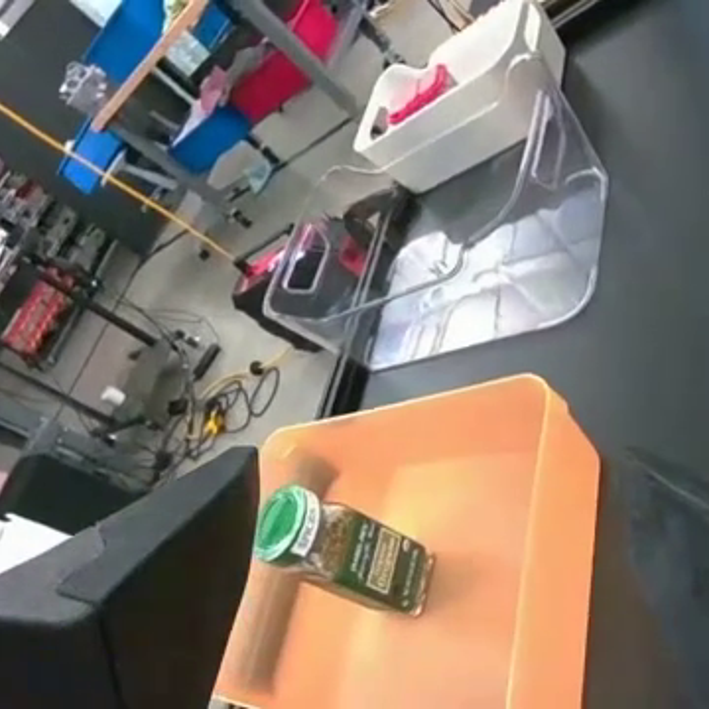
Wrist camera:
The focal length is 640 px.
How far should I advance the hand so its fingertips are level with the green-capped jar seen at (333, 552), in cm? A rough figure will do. 20 centimetres
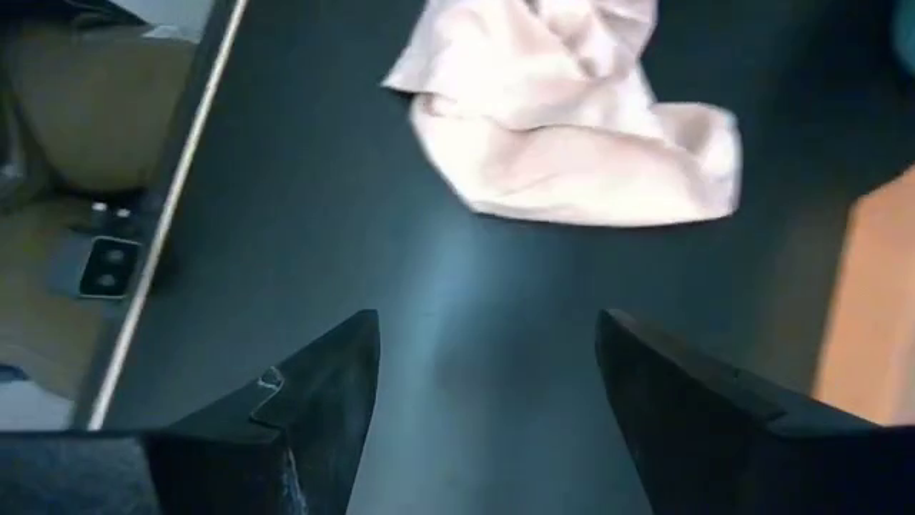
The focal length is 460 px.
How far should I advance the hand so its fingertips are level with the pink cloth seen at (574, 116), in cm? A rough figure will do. 17 centimetres
